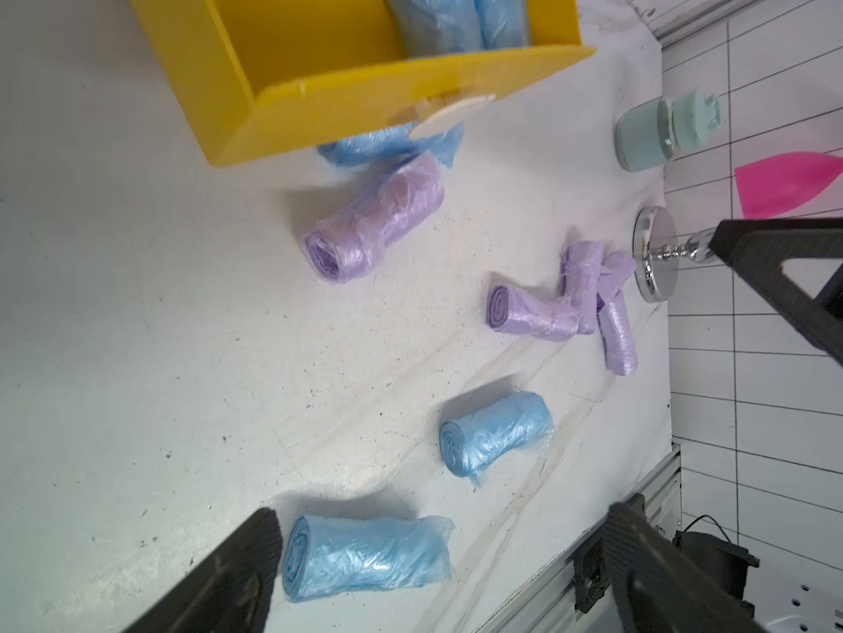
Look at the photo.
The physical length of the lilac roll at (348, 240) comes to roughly 0.105 meters.
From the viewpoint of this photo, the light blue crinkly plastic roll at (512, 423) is 0.299 meters away.
